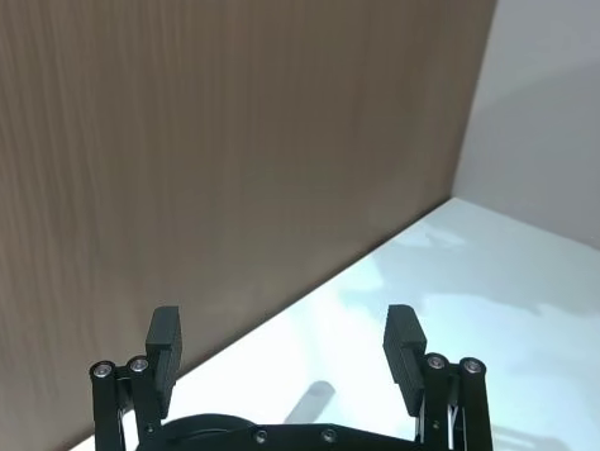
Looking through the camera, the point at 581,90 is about 61.4 centimeters away.
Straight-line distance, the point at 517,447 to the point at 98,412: 36.0 centimeters.
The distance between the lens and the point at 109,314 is 34.1 centimeters.
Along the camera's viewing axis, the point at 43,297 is 29.4 centimeters out.
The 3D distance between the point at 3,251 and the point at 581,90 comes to 63.6 centimeters.
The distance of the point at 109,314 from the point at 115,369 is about 20.1 centimeters.
